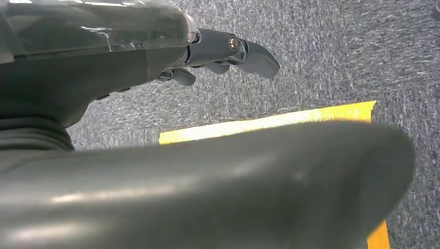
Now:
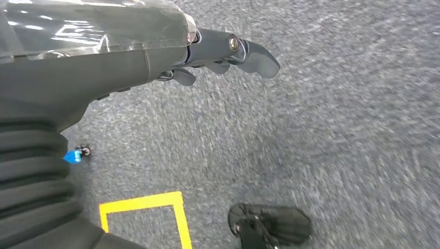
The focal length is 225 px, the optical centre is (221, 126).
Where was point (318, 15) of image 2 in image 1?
out of view
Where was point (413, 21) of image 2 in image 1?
out of view
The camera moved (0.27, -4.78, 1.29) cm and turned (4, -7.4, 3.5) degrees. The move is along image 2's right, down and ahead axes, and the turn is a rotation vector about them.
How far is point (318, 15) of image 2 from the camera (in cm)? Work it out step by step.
Match in image 1: out of view, so can't triangulate
Depth by eye ≈ 40.1 cm
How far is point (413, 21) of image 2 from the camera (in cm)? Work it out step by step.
Match in image 1: out of view, so can't triangulate
Depth by eye ≈ 34.0 cm
